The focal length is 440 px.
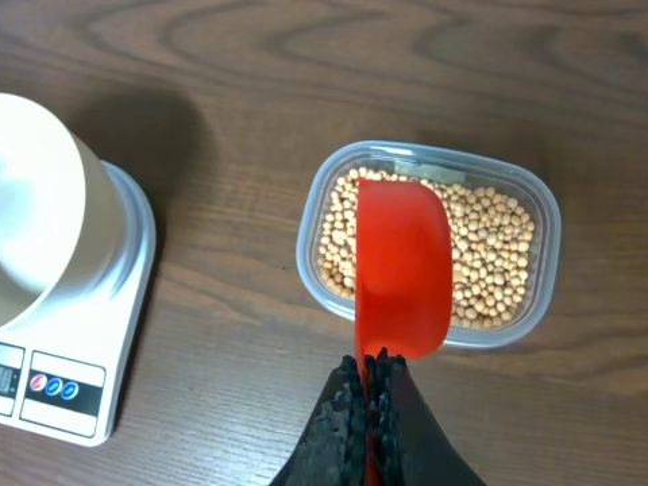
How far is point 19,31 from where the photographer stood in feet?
1.49

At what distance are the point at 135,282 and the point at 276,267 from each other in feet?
0.36

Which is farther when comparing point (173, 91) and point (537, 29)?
point (173, 91)

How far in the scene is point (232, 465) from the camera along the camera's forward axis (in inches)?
13.36

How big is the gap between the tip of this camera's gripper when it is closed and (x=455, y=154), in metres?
0.22

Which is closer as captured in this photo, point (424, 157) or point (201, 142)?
point (424, 157)

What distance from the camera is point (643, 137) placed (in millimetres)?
326

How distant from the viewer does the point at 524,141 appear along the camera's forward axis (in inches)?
13.45

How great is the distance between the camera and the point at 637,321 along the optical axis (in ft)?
0.99

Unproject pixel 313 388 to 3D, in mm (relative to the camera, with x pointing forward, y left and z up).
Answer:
(338, 7, -111)

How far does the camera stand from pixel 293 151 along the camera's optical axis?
1.231ft

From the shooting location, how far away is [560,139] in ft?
1.10

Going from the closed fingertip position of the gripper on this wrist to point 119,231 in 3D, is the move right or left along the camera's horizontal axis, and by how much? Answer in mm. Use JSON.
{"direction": "left", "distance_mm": 158}

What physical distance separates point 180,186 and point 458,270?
246mm

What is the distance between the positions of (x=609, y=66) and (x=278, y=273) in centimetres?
32.0

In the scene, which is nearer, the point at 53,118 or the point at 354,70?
the point at 53,118

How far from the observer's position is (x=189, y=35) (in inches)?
16.35

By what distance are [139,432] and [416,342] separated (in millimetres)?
329

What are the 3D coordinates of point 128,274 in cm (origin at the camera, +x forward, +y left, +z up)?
(35.6, 15.2, -2.5)

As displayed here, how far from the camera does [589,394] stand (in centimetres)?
30.1

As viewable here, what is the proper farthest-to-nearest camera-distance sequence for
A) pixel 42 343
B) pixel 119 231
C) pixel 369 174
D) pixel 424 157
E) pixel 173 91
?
pixel 173 91 → pixel 42 343 → pixel 119 231 → pixel 369 174 → pixel 424 157

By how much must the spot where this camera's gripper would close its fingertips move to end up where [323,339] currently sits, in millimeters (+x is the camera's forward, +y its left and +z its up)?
(249, 7, -41)

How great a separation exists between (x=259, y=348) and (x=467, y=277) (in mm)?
172

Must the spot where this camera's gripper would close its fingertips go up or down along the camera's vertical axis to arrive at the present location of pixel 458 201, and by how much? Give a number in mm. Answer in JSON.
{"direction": "up", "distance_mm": 62}

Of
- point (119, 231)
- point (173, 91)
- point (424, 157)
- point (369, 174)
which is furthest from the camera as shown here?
point (173, 91)

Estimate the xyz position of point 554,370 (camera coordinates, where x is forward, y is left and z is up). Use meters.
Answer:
(0.308, -0.169, -0.093)

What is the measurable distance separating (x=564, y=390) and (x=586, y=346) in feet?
0.12
